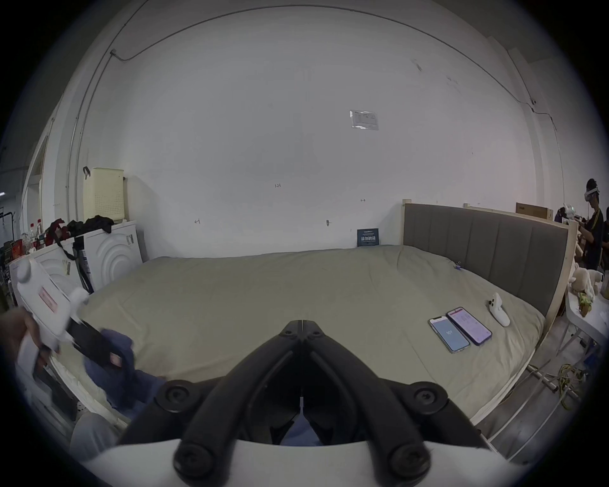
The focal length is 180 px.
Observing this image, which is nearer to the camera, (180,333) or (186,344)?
(186,344)

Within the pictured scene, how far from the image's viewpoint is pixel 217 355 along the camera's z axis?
1.144 feet

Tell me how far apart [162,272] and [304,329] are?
1.15 metres

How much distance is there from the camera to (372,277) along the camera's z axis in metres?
0.72

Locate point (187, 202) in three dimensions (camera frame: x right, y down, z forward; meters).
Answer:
(-0.886, -0.311, 1.155)

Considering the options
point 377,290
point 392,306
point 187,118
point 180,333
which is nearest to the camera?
point 180,333

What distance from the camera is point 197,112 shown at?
1000 millimetres

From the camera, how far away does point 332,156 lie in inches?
45.62

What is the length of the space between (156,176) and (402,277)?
5.969ft

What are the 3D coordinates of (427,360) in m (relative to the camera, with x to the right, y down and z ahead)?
(0.278, 0.264, 0.291)

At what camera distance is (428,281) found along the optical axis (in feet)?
2.02

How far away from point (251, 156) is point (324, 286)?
99.4 cm

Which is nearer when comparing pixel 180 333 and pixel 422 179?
pixel 180 333

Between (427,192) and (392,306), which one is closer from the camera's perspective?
(392,306)

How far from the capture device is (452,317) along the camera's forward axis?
1.298 feet

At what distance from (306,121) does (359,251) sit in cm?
97.7

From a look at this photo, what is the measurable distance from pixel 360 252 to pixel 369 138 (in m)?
0.85

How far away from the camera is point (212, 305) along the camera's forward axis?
1.853 feet

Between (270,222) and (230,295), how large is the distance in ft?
2.26

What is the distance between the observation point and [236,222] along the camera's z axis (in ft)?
3.97

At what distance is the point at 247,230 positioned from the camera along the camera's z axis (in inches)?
48.30

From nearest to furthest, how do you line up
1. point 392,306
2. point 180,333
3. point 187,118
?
point 180,333
point 392,306
point 187,118

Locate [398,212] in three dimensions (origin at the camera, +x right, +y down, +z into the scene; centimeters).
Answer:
(73.0, -24.3, 126.5)
